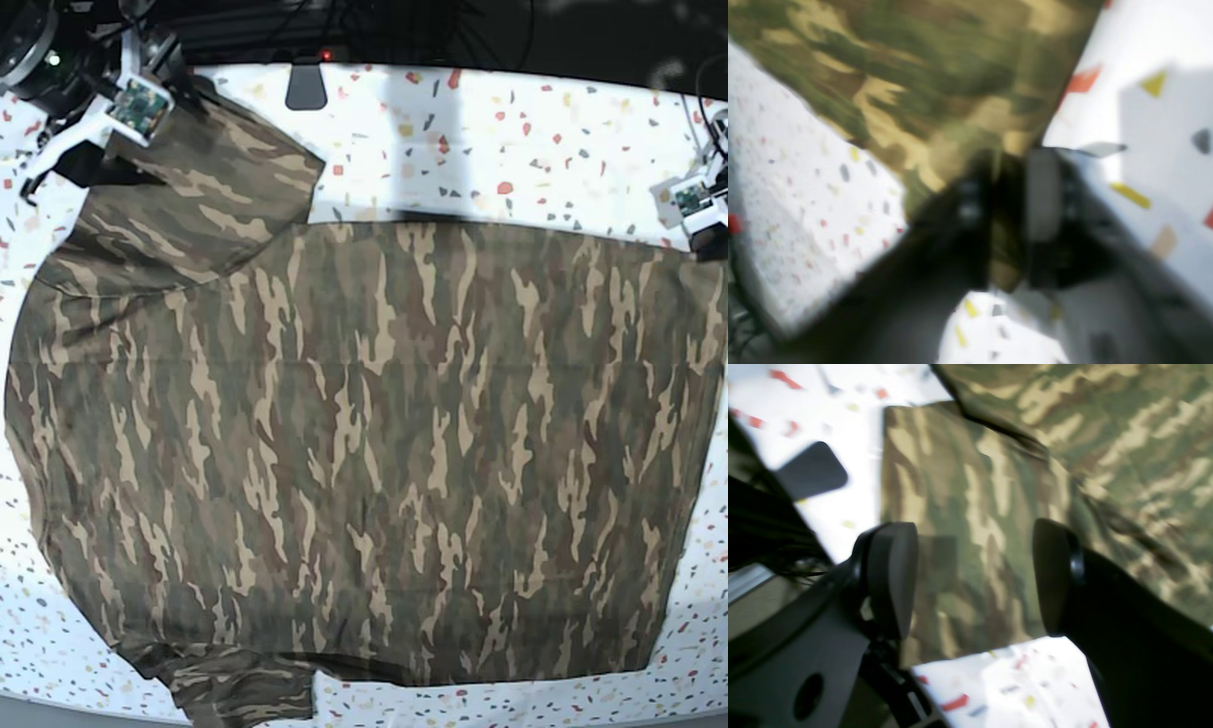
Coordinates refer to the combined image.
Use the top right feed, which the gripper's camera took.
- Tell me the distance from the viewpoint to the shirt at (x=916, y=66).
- 14.8 cm
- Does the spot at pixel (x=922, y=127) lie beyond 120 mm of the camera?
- yes
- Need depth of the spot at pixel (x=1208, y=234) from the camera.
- 8.7 cm
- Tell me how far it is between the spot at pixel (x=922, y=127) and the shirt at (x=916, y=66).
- 2.6 cm
